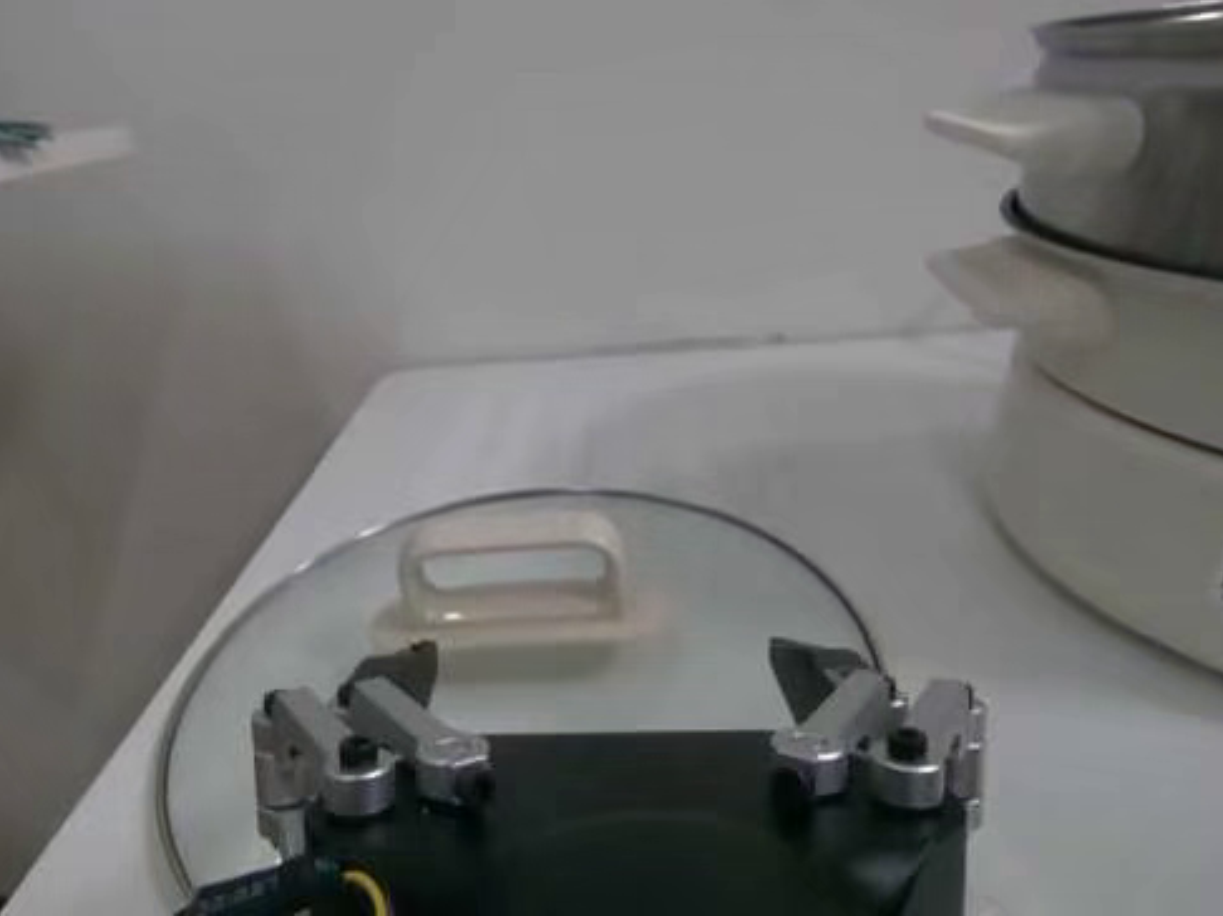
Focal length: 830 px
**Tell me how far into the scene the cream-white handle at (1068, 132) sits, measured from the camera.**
27.2 cm

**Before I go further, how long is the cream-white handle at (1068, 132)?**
7.9 cm

